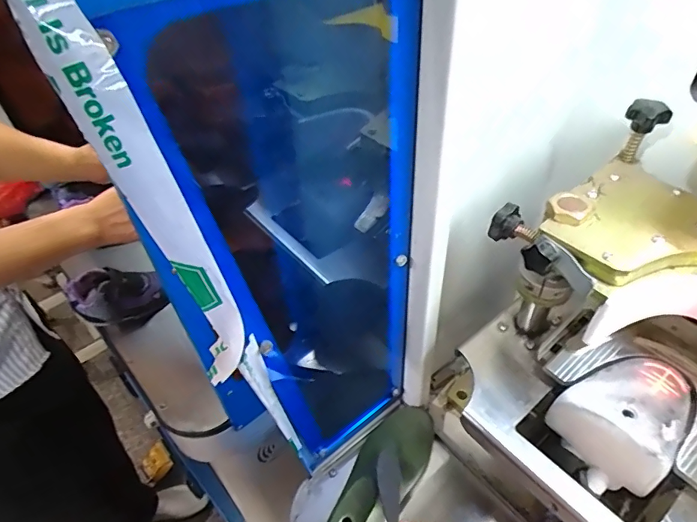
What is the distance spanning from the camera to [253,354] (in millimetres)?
373

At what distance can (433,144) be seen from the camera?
355 millimetres

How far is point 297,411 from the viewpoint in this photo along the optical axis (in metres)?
0.60

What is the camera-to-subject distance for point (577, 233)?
0.39 m

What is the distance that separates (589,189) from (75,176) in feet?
2.23

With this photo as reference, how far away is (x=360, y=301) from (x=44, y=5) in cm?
57.6

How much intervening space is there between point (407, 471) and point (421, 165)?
378mm

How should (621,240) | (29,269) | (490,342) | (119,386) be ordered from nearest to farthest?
(621,240), (490,342), (29,269), (119,386)

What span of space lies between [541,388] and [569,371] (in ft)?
0.10

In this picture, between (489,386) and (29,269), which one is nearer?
(489,386)

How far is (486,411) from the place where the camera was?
1.434ft

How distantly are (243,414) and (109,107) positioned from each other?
518 millimetres

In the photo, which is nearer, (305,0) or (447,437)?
(305,0)

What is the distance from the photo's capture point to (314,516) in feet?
1.96

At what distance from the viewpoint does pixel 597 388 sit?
40.8 centimetres

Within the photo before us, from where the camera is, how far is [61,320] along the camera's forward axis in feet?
6.22

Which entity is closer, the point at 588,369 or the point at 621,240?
the point at 621,240

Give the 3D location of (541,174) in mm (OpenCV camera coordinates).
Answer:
(229, -102, 545)

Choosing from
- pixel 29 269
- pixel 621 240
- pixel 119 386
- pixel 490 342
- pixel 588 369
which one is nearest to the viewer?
pixel 621 240

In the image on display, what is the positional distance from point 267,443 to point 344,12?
26.50 inches

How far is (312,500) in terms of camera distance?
599mm

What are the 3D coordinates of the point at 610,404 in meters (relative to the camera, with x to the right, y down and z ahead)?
(0.224, 0.123, 0.391)

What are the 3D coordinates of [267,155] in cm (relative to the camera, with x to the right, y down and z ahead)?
(-13.5, -17.5, 77.2)
